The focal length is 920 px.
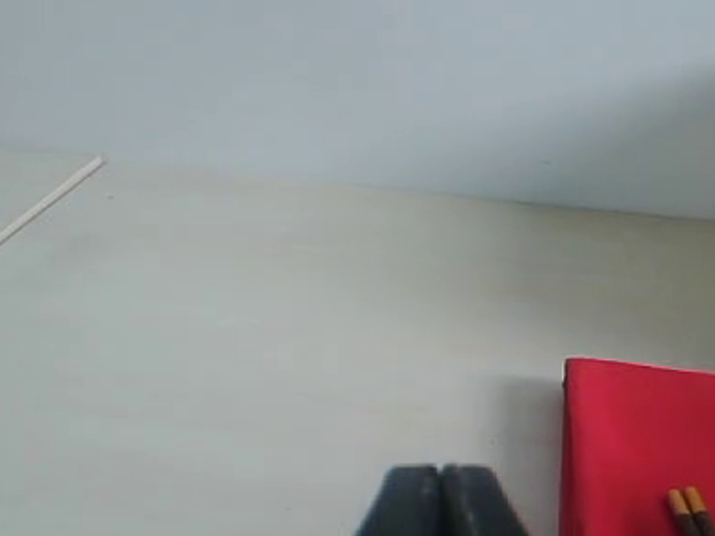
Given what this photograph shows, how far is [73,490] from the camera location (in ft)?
1.296

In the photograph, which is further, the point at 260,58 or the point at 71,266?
the point at 260,58

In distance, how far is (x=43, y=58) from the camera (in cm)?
67.2

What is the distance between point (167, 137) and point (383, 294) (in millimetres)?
240

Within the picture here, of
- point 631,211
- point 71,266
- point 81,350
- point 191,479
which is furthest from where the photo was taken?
point 631,211

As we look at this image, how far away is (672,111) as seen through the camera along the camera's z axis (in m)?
0.587

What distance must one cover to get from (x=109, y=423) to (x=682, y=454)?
25.7 centimetres

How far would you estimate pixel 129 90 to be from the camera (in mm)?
669

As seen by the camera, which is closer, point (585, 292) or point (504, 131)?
point (585, 292)

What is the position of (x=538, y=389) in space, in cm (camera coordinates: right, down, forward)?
(9.1, 6.1, 45.3)

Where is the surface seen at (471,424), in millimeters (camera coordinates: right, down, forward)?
(54, 74, 429)

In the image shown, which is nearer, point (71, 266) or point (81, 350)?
point (81, 350)

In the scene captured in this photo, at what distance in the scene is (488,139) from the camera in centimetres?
62.7

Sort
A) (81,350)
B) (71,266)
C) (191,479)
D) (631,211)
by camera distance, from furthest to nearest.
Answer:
(631,211), (71,266), (81,350), (191,479)

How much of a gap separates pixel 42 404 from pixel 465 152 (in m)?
0.325

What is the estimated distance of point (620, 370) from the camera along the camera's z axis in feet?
1.425

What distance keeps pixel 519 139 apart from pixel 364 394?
0.826ft

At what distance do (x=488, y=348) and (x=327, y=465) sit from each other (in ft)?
0.404

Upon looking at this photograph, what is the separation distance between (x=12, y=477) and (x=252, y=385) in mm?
112

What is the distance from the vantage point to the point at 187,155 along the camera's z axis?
2.254 feet

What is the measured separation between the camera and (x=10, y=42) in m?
0.671

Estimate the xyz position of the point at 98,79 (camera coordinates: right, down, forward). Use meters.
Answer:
(-0.180, -0.132, 0.670)

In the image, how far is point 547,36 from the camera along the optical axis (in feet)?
1.904
